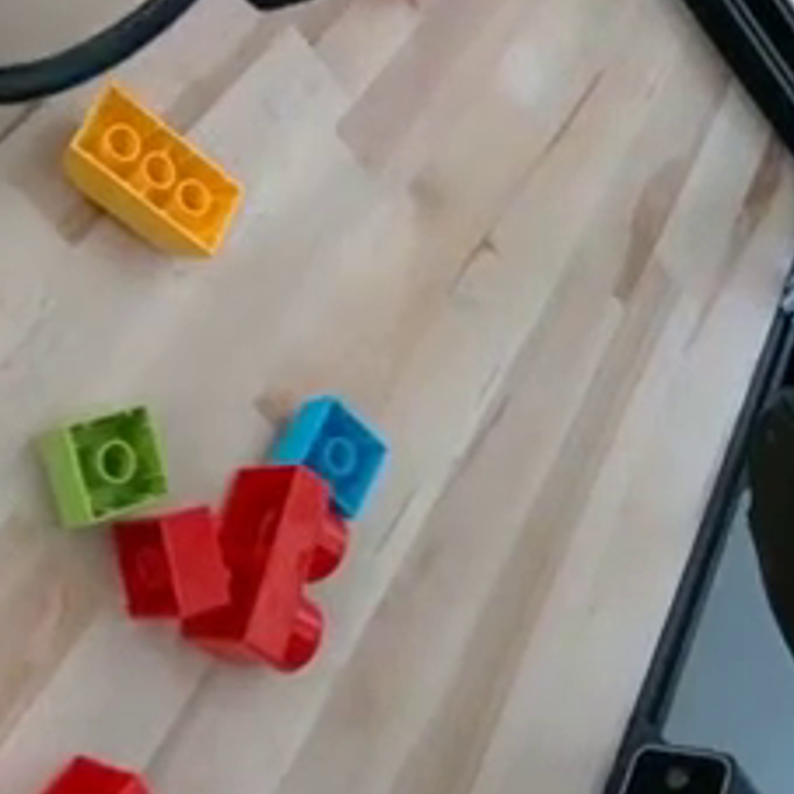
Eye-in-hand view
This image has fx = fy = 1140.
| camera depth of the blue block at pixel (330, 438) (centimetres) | 41 |
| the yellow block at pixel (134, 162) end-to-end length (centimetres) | 6 |
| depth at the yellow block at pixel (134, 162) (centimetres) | 40 |
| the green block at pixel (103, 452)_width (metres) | 0.04 |
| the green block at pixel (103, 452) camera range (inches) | 14 |
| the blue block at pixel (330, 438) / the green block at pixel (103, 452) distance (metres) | 0.09 |
